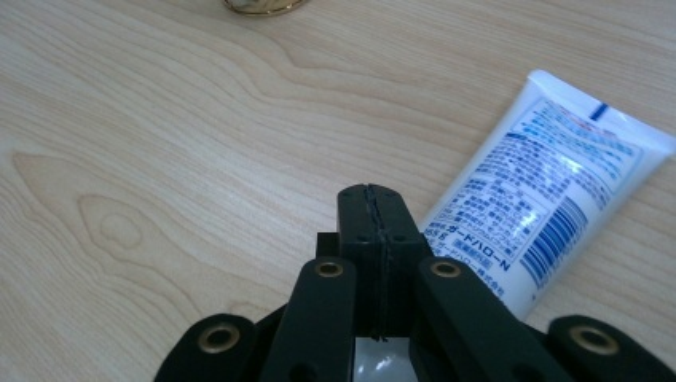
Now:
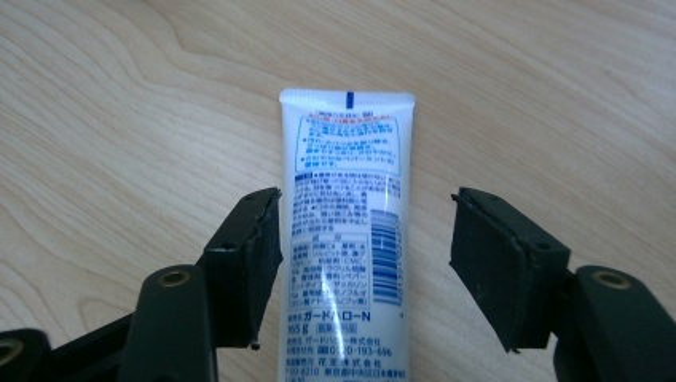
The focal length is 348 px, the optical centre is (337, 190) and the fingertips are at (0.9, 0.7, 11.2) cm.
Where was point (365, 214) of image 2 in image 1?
[558, 195]
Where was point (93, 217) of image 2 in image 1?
[231, 223]
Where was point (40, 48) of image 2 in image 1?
[167, 78]
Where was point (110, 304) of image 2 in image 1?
[259, 307]
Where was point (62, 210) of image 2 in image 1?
[202, 219]
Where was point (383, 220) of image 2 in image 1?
[572, 211]
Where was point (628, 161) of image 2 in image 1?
out of view
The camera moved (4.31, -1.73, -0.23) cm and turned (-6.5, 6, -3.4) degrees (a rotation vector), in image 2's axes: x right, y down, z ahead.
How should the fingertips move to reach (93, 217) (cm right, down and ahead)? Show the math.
Match in image 1: (231, 223)
Lens distortion: small
Without the rotation = (231, 223) rotated by (6.5, -6, 3.4) degrees = (189, 176)
Parallax in x = 189 - 93 = 96 px
Pixels from centre = 189 - 337 = -148 px
Depth = (focal length * move right - pixels from centre * move ahead) / parallax = (348 * 4.31 - (-148) * (-0.23)) / 96 = (1499.88 - 34.04) / 96 = 1465.84 / 96 = 15.3 cm
Right of the camera: about -10.9 cm
Down from the camera: about 1.2 cm
Offset = (right, down, depth) - fingertips = (-10.9, 1.2, 15.3) - (0.9, 0.7, 11.2) = (-11.8, 0.5, 4.1) cm
If I closed now, would that point be between the fingertips? no
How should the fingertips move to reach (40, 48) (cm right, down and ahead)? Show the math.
Match in image 1: (167, 78)
Lens distortion: small
Without the rotation = (167, 78) rotated by (6.5, -6, 3.4) degrees = (119, 12)
Parallax in x = 119 - 40 = 79 px
Pixels from centre = 119 - 337 = -218 px
Depth = (focal length * move right - pixels from centre * move ahead) / parallax = (348 * 4.31 - (-218) * (-0.23)) / 79 = (1499.88 - 50.14) / 79 = 1449.74 / 79 = 18.4 cm
Right of the camera = (x - centre x) * depth / focal length = (40 - 337) * 18.4 / 348 = -15.7 cm
Down from the camera = (y - centre y) * depth / focal length = (48 - 190) * 18.4 / 348 = -7.5 cm
Offset = (right, down, depth) - fingertips = (-15.7, -7.5, 18.4) - (0.9, 0.7, 11.2) = (-16.6, -8.2, 7.2) cm
If I closed now, would that point be between the fingertips? no
